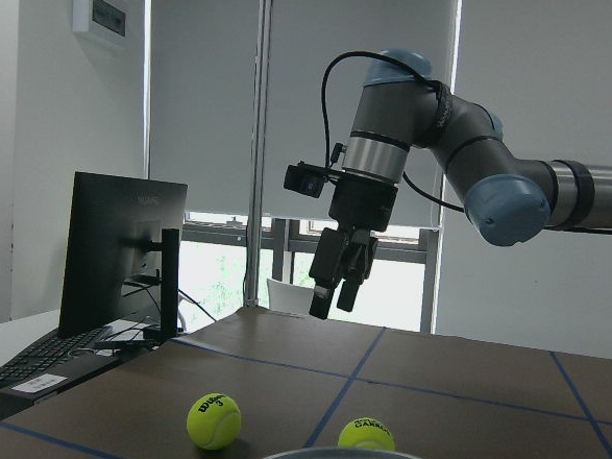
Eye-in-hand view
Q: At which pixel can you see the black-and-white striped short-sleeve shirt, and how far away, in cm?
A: Not visible.
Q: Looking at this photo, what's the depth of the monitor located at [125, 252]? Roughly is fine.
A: Approximately 107 centimetres.
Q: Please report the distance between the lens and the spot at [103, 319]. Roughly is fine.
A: Approximately 101 centimetres.
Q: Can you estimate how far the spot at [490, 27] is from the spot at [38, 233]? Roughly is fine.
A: Approximately 232 centimetres.
